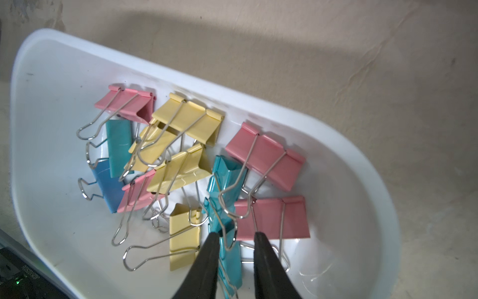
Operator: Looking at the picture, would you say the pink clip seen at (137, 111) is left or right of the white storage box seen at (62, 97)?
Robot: right
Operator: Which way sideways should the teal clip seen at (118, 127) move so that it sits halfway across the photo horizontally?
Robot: right
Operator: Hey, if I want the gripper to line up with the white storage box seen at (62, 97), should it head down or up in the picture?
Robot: up
